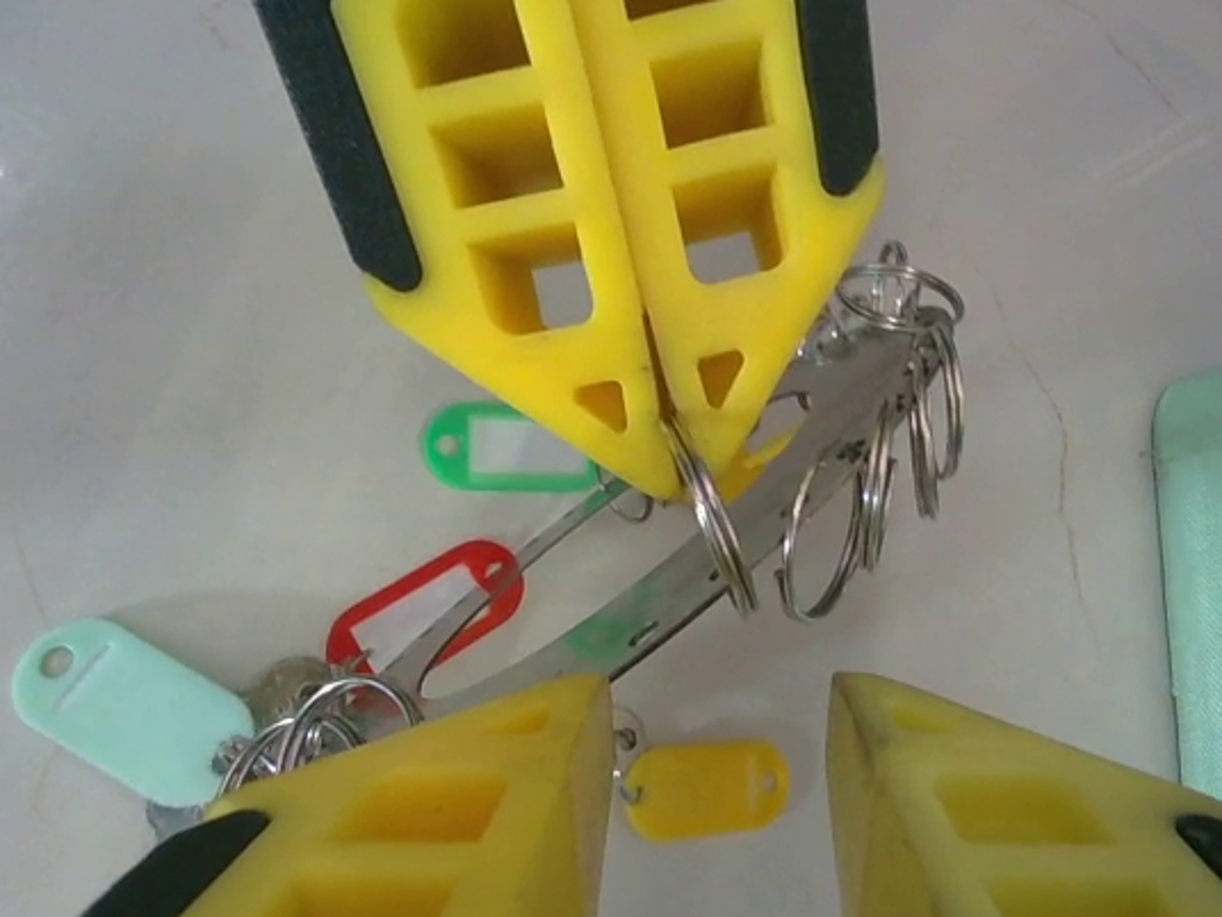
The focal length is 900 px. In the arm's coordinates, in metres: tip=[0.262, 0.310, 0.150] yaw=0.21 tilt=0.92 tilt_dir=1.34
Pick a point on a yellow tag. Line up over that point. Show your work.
Yellow tag: pixel (710, 788)
Spot straight below the gripper: (431, 712)
Gap right in the image ~ 0.071 m
Gap up in the image ~ -0.017 m
Image right, in the arm's axes = (cos(yaw), sin(yaw)) = (cos(0.21), sin(0.21)) = (0.978, 0.208)
Image up, in the arm's axes = (-sin(yaw), cos(yaw)) = (-0.208, 0.978)
Move = gap right * image right + gap up * image up = 0.071 * (0.978, 0.208) + (-0.017) * (-0.208, 0.978) = (0.073, -0.002) m
Goal = tip + move = (0.262, 0.310) + (0.073, -0.002) = (0.335, 0.308) m
Distance to move = sqrt(0.073**2 + (-0.002)**2) = 0.073 m
Lined up already (within 0.02 m)? 0.073 >= 0.02, so no
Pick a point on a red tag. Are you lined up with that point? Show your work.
Red tag: pixel (468, 564)
Spot straight below the gripper: (431, 712)
Gap right in the image ~ 0.005 m
Gap up in the image ~ 0.035 m
Image right, in the arm's axes = (cos(yaw), sin(yaw)) = (cos(0.21), sin(0.21)) = (0.978, 0.208)
Image up, in the arm's axes = (-sin(yaw), cos(yaw)) = (-0.208, 0.978)
Move = gap right * image right + gap up * image up = 0.005 * (0.978, 0.208) + 0.035 * (-0.208, 0.978) = (-0.002, 0.035) m
Goal = tip + move = (0.262, 0.310) + (-0.002, 0.035) = (0.260, 0.345) m
Distance to move = sqrt((-0.002)**2 + 0.035**2) = 0.035 m
Lined up (within 0.02 m)? 0.035 >= 0.02, so no
